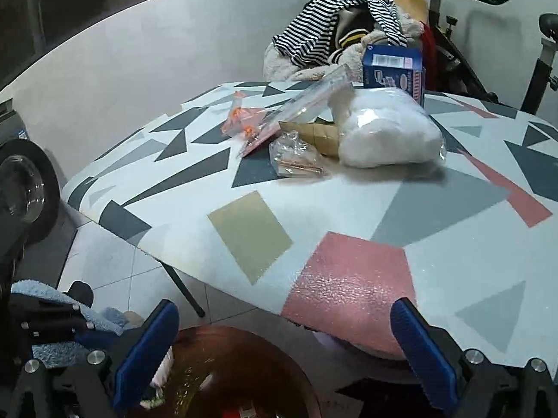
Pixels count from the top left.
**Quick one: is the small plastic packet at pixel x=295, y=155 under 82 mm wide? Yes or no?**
yes

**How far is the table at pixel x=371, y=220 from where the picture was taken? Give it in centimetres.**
roughly 18.7 cm

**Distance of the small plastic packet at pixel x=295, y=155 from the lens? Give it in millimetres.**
roughly 230 mm

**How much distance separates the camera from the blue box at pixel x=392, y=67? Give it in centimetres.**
roughly 26.4 cm

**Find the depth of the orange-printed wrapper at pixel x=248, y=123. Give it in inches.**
roughly 12.6 in

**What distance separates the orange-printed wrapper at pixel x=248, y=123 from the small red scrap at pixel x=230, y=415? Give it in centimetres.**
roughly 50.0 cm

